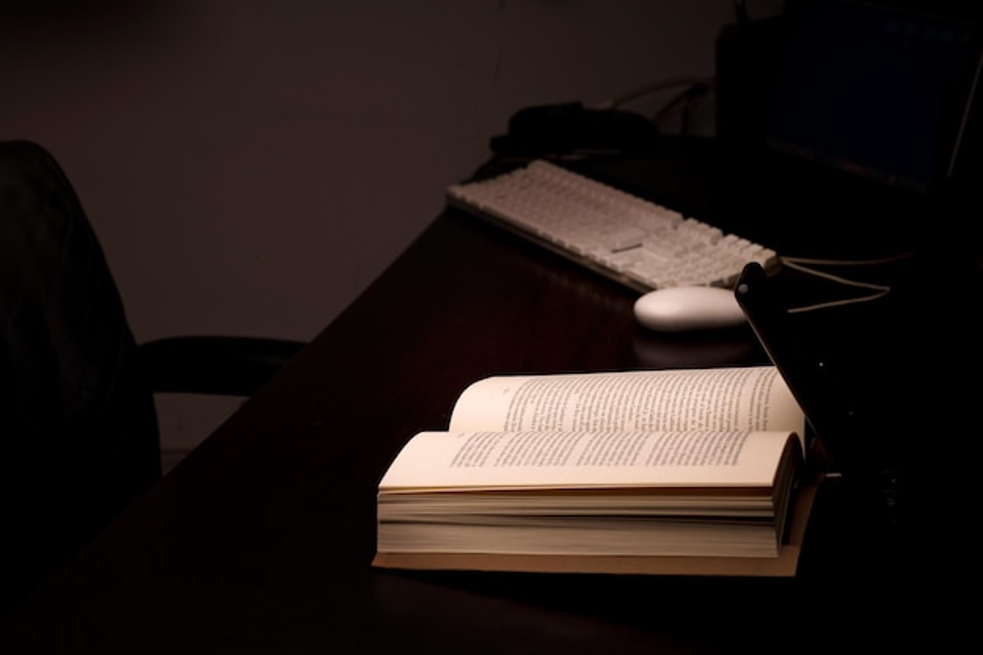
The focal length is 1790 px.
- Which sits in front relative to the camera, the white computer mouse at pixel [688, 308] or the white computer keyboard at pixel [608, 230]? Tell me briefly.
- Closer: the white computer mouse
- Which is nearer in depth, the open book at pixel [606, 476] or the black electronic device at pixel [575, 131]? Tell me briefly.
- That would be the open book.
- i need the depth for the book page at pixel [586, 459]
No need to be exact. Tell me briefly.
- It's roughly 3ft from the lens.
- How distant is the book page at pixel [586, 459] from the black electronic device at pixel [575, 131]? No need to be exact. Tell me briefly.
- Somewhere around 3ft.
